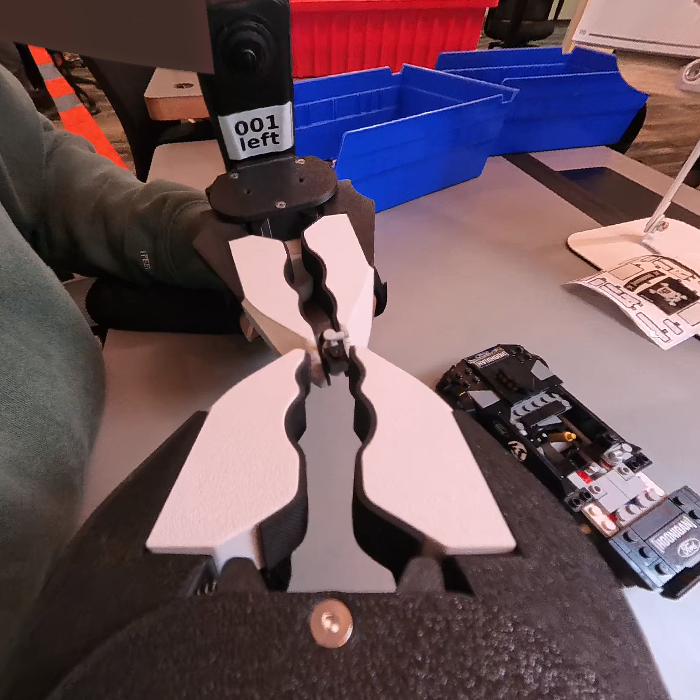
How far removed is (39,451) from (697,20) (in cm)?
51.0

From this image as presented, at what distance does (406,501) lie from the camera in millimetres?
70

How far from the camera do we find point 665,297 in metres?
0.343

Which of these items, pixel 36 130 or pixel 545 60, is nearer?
pixel 36 130

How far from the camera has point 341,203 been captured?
0.202 meters

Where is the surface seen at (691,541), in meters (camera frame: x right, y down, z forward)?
(0.167, 0.096, 0.178)

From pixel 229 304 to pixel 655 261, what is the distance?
0.417m

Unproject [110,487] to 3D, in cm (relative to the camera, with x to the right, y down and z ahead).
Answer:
(-15.1, 8.7, 20.7)

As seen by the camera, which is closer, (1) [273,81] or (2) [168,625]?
(2) [168,625]

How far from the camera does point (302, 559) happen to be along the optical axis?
0.606 feet

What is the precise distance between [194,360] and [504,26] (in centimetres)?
371.0

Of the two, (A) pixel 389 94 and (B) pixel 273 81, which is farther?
(A) pixel 389 94

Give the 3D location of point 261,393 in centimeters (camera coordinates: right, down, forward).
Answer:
(-2.6, 1.3, 10.0)

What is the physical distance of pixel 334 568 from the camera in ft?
0.599

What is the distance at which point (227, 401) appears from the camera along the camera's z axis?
9.6 cm

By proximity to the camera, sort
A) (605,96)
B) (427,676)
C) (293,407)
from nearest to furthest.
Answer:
(427,676), (293,407), (605,96)

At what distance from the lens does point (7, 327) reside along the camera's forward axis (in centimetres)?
17.3

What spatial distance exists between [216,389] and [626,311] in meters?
0.359

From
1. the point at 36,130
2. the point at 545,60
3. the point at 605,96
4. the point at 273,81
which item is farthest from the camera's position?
the point at 545,60

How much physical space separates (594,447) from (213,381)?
10.21 inches

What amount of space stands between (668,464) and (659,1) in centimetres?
33.9

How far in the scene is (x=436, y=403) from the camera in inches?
3.88

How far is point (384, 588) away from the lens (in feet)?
0.583
